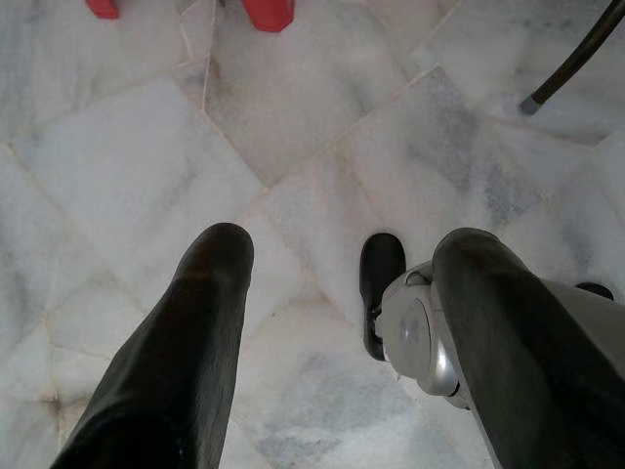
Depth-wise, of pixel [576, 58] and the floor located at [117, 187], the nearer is pixel [576, 58].
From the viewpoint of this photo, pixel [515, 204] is 62 cm away.
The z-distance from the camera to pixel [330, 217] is 64 cm.
